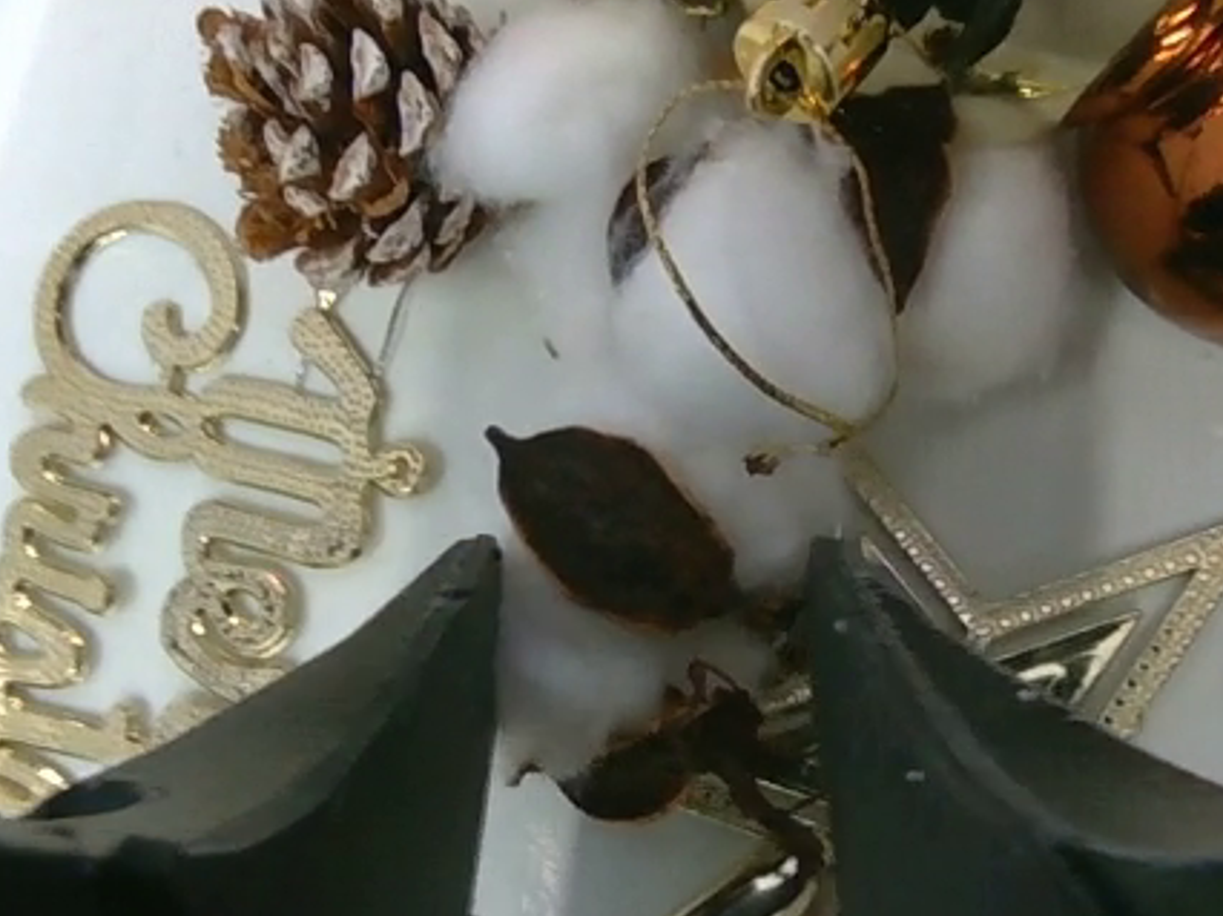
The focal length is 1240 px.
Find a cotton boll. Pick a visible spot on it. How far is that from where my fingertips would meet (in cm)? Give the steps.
Where the fingertips would meet: pixel (656, 567), depth ≈ 14.9 cm
Cotton boll: pixel (989, 317), depth ≈ 13.5 cm
Ahead = object depth - fingertip depth = 13.5 - 14.9 = -1.4 cm
Right of the fingertips ≈ 3.6 cm
Down from the fingertips ≈ -2.9 cm
Straight-line distance = √(ahead² + right² + down²) = √((-1.4)² + 3.6² + (-2.9)²) = 4.8 cm
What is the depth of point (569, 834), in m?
0.163
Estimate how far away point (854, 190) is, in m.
0.127
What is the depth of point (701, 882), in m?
0.156
